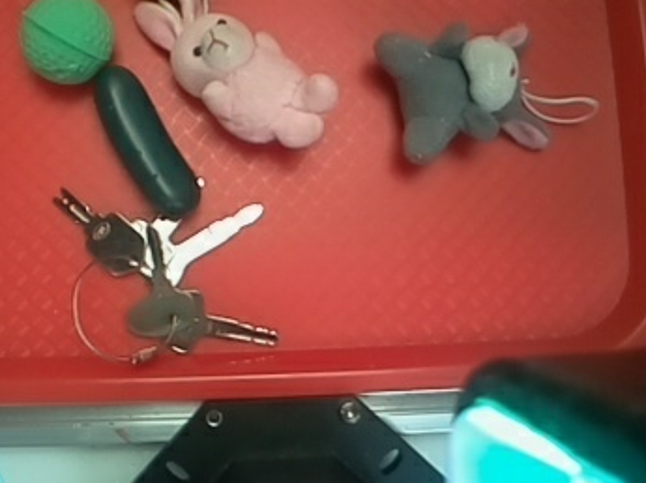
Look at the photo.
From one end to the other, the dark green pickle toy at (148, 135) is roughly 7.5 cm.
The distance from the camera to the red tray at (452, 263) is 28.7 cm.
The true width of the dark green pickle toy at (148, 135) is 2.3 cm.
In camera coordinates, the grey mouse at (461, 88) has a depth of 27.7 cm.
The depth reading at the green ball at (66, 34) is 26.7 cm.
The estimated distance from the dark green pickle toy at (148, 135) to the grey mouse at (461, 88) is 14.2 cm.
